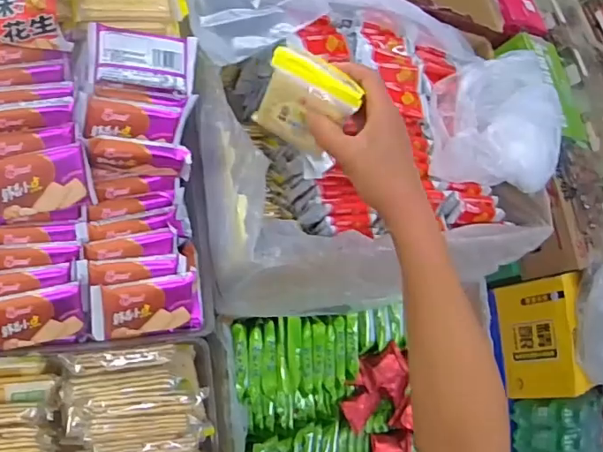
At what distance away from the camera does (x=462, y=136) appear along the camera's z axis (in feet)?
1.995

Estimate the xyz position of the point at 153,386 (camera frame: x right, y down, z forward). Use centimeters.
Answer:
(-13.1, 14.7, 46.6)

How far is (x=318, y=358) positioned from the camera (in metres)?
0.625

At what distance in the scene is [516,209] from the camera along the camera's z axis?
2.337ft

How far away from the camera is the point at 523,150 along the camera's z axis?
25.07 inches

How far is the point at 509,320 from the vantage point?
62.73 inches

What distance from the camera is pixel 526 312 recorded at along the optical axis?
4.991ft

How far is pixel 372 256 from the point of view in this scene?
1.749ft

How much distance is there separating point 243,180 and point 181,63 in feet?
0.377

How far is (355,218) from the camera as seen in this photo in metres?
0.614

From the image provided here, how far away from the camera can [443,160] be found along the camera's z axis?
25.28 inches

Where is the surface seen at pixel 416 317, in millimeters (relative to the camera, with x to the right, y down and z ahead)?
(92, 66, 410)

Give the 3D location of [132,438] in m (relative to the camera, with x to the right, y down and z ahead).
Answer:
(-0.148, 0.196, 0.453)
